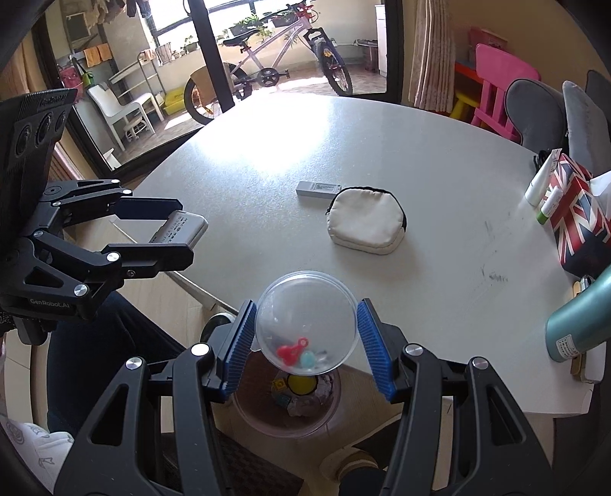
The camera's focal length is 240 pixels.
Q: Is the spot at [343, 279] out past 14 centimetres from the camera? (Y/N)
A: Y
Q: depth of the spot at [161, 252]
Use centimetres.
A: 11.3 centimetres or so.
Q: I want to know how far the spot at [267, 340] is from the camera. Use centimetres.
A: Maybe 12.0 centimetres.
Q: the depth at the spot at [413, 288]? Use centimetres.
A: It's 21.0 centimetres away.
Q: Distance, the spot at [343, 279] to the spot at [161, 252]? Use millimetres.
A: About 166 millimetres apart.
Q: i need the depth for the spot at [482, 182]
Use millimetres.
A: I'd say 277 millimetres.
